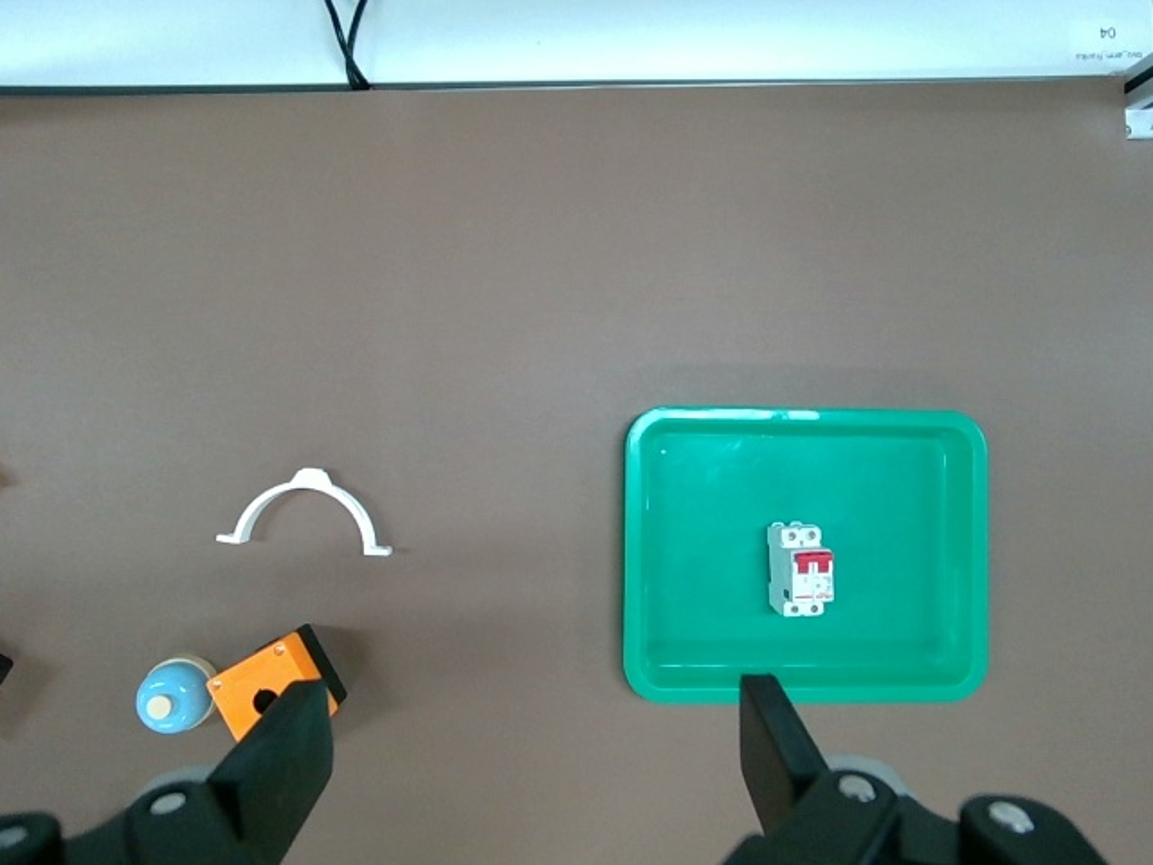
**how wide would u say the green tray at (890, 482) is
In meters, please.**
0.327

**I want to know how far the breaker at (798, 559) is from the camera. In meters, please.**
0.584

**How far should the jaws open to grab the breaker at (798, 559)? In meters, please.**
0.057

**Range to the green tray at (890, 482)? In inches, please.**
25.8

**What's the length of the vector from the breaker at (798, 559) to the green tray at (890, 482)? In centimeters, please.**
14.3

